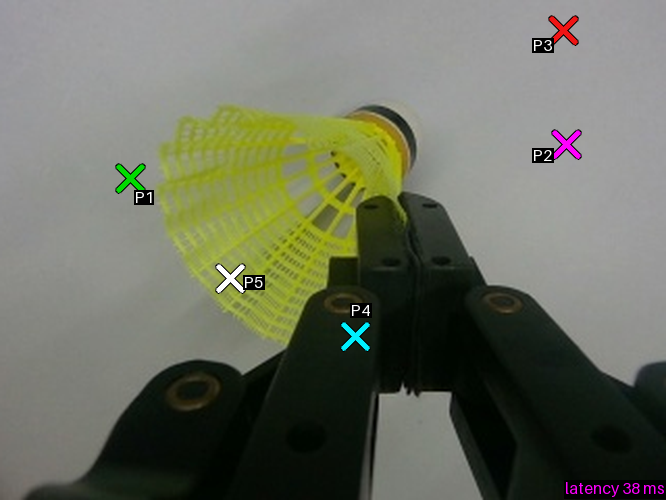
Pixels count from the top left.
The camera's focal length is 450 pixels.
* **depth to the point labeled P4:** 7.1 centimeters
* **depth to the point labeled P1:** 16.2 centimeters
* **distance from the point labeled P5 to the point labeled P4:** 8.5 centimeters
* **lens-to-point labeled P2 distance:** 16.7 centimeters
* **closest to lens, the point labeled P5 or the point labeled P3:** The point labeled P5
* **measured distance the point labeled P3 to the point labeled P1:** 17.4 centimeters
